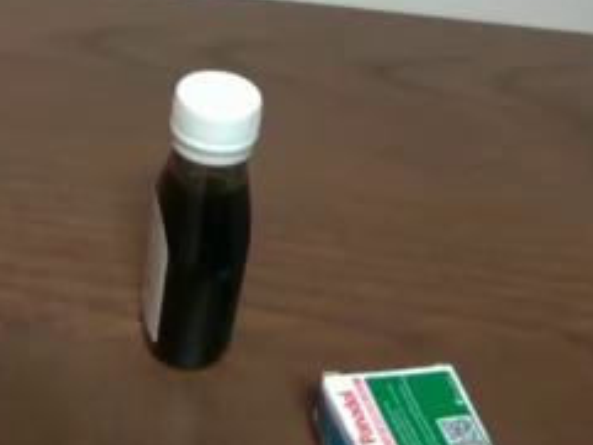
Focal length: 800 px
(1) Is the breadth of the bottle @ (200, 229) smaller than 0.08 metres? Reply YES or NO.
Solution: YES
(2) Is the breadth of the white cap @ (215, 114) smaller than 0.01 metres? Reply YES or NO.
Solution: NO
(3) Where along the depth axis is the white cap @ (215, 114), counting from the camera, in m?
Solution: 0.26
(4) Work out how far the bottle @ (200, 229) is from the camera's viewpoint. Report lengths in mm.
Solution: 277
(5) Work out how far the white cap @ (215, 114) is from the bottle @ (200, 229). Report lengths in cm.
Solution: 4
